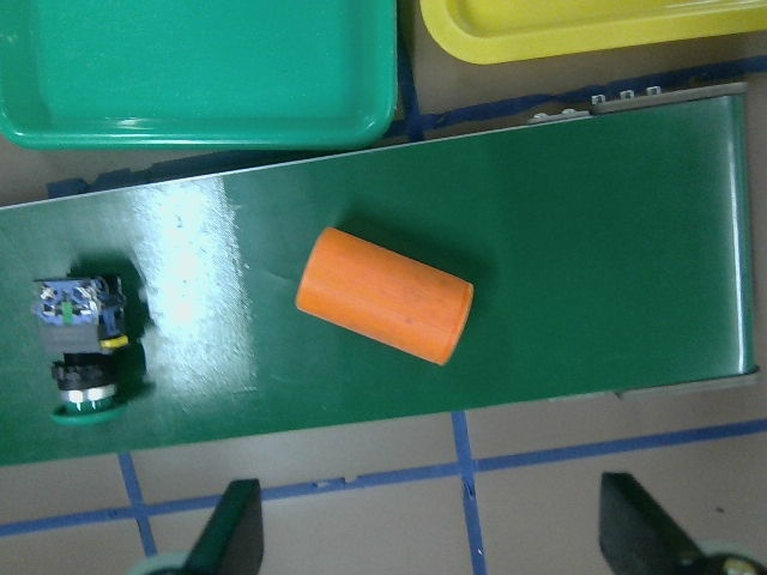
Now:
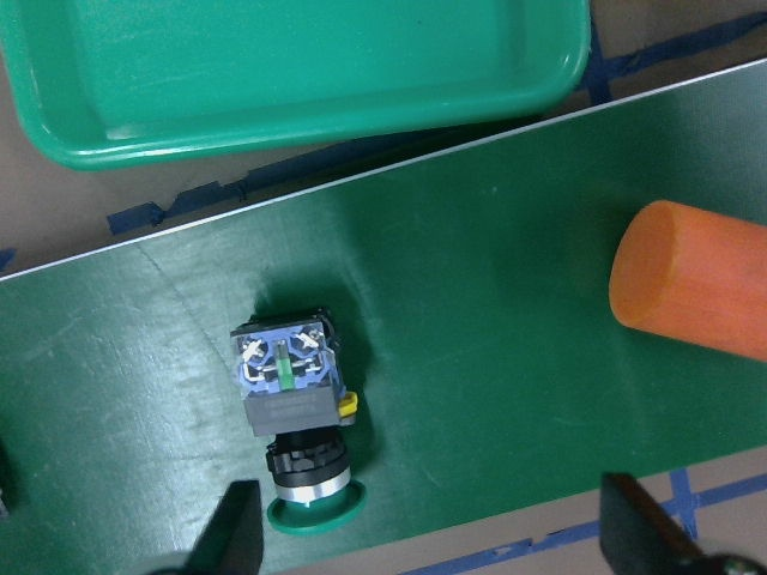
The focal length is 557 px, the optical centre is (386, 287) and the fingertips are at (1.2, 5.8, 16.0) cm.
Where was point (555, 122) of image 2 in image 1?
[333, 158]
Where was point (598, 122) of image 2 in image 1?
[357, 162]
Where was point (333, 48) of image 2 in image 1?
[219, 82]
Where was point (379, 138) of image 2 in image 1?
[250, 151]
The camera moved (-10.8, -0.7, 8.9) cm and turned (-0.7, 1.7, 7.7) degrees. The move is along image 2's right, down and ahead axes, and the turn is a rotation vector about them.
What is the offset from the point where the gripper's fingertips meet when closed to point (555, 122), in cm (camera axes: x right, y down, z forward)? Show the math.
Match in image 1: (333, 158)
Lens distortion: small
Corrected for the turn = (333, 158) rotated by (0.7, -1.7, -7.7) degrees = (299, 160)
Disparity in x = 299 - 555 = -256 px
Pixels from centre = 299 - 386 = -87 px
Depth = (focal length * move right - pixels from centre * move ahead) / disparity = (557 * (-10.8) - (-87) * 8.9) / (-256) = (-6015.6 - (-774.3)) / (-256) = -5241.3 / (-256) = 20.5 cm
Right of the camera = (x - centre x) * depth / focal length = (555 - 386) * 20.5 / 557 = 6.2 cm
Down from the camera = (y - centre y) * depth / focal length = (122 - 287) * 20.5 / 557 = -6.1 cm
Offset = (right, down, depth) - fingertips = (6.2, -6.1, 20.5) - (1.2, 5.8, 16.0) = (5.0, -11.9, 4.5) cm
Would closing now pinch that exact spot? no
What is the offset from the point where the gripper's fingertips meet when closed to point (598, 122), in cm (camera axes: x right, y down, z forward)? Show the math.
Match in image 1: (357, 162)
Lens distortion: small
Corrected for the turn = (357, 162) rotated by (0.7, -1.7, -7.7) degrees = (323, 161)
Disparity in x = 323 - 598 = -275 px
Pixels from centre = 323 - 386 = -63 px
Depth = (focal length * move right - pixels from centre * move ahead) / disparity = (557 * (-10.8) - (-63) * 8.9) / (-275) = (-6015.6 - (-560.7)) / (-275) = -5454.9 / (-275) = 19.8 cm
Right of the camera = (x - centre x) * depth / focal length = (598 - 386) * 19.8 / 557 = 7.5 cm
Down from the camera = (y - centre y) * depth / focal length = (122 - 287) * 19.8 / 557 = -5.9 cm
Offset = (right, down, depth) - fingertips = (7.5, -5.9, 19.8) - (1.2, 5.8, 16.0) = (6.3, -11.7, 3.8) cm
Would closing now pinch that exact spot? no
